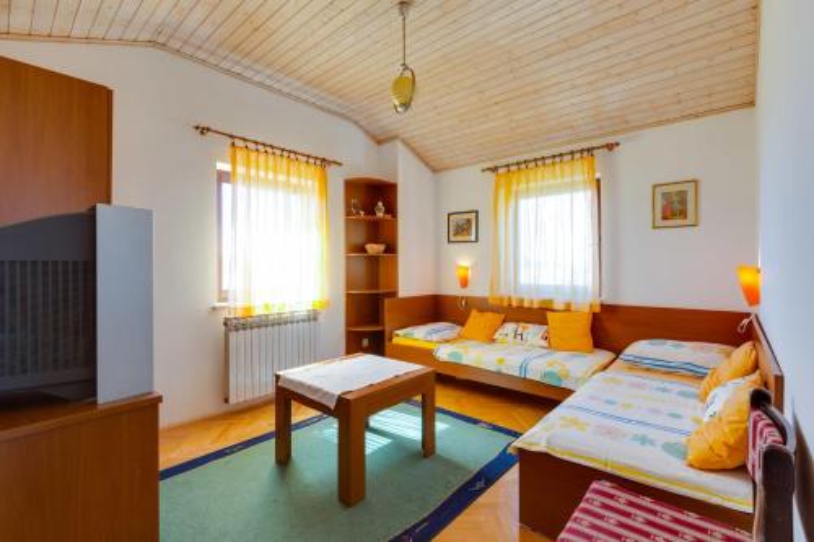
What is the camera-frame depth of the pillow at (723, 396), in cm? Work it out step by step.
Edges: (744, 377), (704, 420)
True span across the line of sight ≈ 28.2 cm
Span in pixels = √((744 - 704)² + (420 - 377)²) = 59 px
Focal length ≈ 390 px
Distance = focal length × true span / span in pixels = 390 × 28.2 / 59 = 186.4 cm
